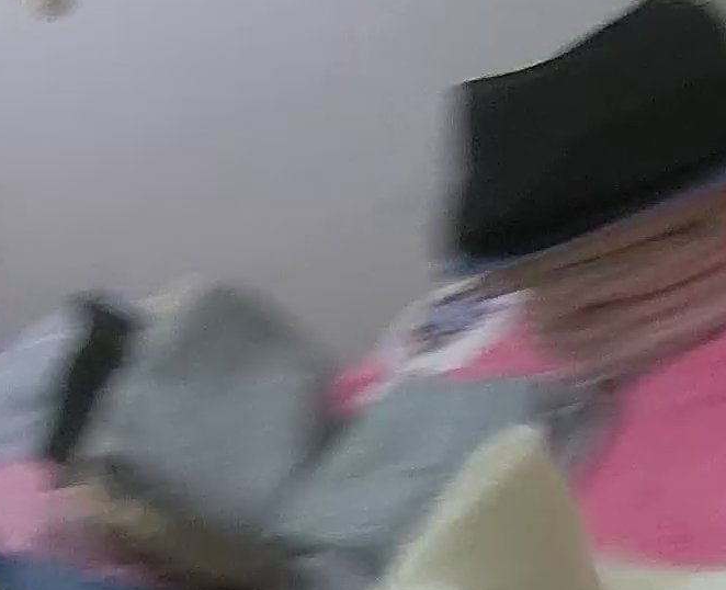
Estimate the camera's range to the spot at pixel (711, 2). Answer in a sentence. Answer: The distance from the camera to the spot at pixel (711, 2) is 58 centimetres.
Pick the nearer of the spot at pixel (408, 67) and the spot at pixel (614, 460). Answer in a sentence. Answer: Measured from the camera, the closer of the spot at pixel (408, 67) and the spot at pixel (614, 460) is the spot at pixel (614, 460).
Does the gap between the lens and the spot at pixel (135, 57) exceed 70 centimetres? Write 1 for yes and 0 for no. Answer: 1
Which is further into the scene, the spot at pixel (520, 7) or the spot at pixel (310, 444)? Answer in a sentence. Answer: In terms of distance to the camera, between the spot at pixel (520, 7) and the spot at pixel (310, 444) the larger belongs to the spot at pixel (520, 7).
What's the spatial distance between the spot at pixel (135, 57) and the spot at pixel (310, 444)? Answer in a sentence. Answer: Taking depth into account, the spot at pixel (135, 57) and the spot at pixel (310, 444) are 133 centimetres apart.
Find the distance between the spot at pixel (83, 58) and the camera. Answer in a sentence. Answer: The estimated depth of the spot at pixel (83, 58) from the camera is 170 centimetres.
